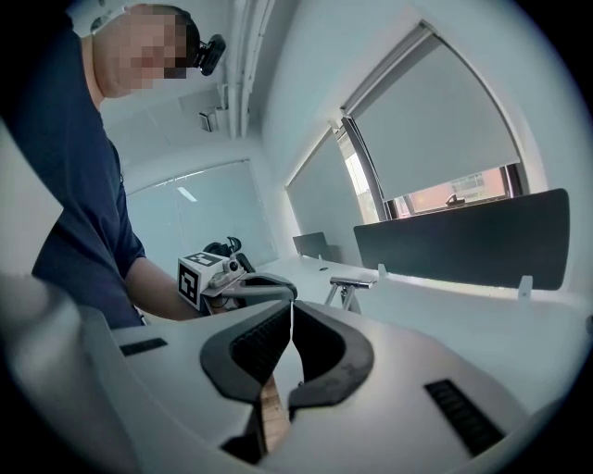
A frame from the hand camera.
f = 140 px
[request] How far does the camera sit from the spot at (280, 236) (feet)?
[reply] 6.8 ft
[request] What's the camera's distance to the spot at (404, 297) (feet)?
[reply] 1.3 ft
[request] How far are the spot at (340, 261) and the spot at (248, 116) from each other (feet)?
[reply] 7.7 ft
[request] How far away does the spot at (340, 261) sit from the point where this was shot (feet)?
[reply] 4.1 ft
